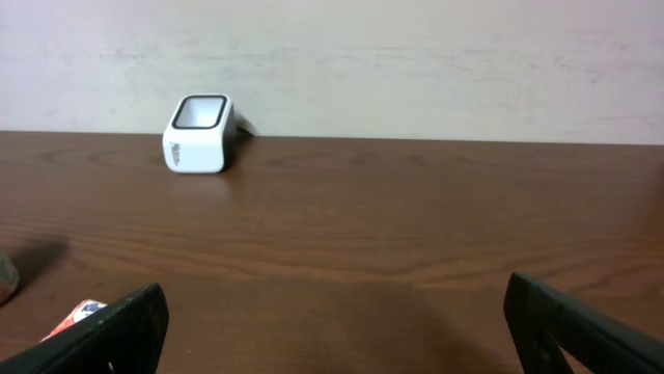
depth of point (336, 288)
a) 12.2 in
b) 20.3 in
a
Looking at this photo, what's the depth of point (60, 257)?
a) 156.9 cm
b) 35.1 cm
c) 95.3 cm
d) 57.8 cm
b
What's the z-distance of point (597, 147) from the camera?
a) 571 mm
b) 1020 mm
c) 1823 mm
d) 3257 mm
a
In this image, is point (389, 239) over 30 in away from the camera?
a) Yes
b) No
b
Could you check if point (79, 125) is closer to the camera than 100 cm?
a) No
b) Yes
b
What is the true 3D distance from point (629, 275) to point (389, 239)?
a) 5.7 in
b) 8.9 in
b
